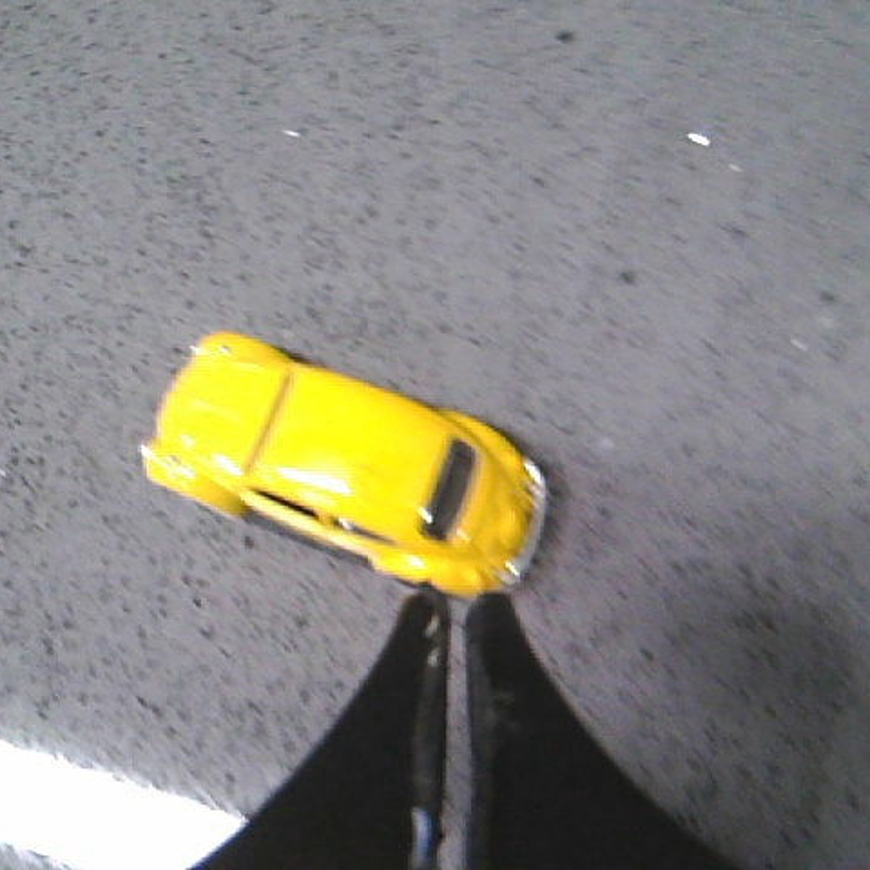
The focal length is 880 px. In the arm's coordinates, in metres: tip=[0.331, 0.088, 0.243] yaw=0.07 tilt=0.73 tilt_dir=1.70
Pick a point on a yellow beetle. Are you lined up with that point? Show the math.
Yellow beetle: at (415, 488)
Going straight down, the gripper lands at: (479, 709)
Offset right in the picture ≈ -0.012 m
Offset up in the picture ≈ 0.051 m
Picture right, in the arm's axes = (cos(yaw), sin(yaw)) = (cos(0.07), sin(0.07)) = (0.998, 0.070)
Picture up, in the arm's axes = (-sin(yaw), cos(yaw)) = (-0.070, 0.998)
Move = offset right × picture right + offset up × picture up = -0.012 × (0.998, 0.070) + 0.051 × (-0.070, 0.998) = (-0.016, 0.050) m
Target = tip + move = (0.331, 0.088) + (-0.016, 0.050) = (0.315, 0.138) m
Distance to move = √((-0.016)² + 0.050²) = 0.052 m
Lined up (within 0.02 m)? 0.052 ≥ 0.02, so no
